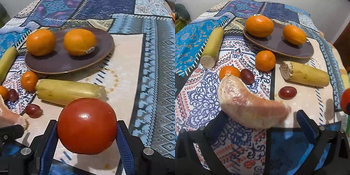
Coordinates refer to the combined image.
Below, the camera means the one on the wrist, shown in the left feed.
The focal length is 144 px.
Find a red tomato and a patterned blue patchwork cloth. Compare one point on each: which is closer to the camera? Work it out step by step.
Red tomato: pixel (87, 126), depth ≈ 10.0 cm
Patterned blue patchwork cloth: pixel (155, 52), depth ≈ 24.8 cm
Depths: 10.0 < 24.8
Answer: red tomato
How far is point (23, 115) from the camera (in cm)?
21.5
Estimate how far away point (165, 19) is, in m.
0.341
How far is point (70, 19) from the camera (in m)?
0.447
